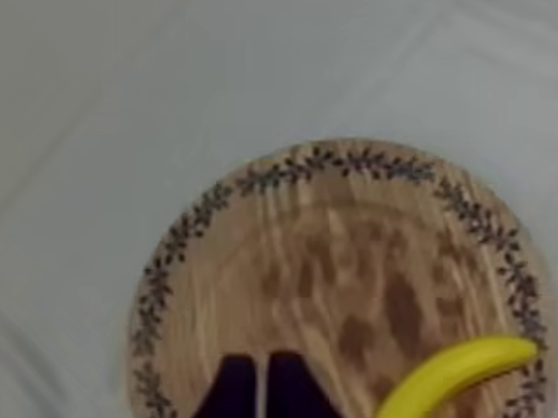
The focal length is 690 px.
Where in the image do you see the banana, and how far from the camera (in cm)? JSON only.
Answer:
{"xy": [449, 390], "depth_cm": 47.0}

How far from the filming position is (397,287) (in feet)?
1.707

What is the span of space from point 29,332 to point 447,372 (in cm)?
36.6

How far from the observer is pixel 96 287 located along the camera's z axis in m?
0.588

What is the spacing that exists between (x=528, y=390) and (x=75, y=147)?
427 mm

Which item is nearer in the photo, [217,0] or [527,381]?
[527,381]

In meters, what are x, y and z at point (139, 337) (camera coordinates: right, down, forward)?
(-0.116, 0.107, 0.556)

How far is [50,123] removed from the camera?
0.563 metres

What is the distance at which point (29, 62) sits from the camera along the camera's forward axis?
548 millimetres

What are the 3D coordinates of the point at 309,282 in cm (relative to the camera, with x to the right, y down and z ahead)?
(2.4, 5.8, 53.9)

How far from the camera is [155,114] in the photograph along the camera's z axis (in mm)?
619

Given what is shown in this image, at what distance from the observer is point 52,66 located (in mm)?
557

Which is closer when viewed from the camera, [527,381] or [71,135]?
[527,381]

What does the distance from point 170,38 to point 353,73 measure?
16.9 centimetres

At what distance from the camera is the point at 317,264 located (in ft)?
1.780

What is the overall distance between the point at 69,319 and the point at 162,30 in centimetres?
27.2

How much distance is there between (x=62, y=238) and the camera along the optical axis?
2.011 feet
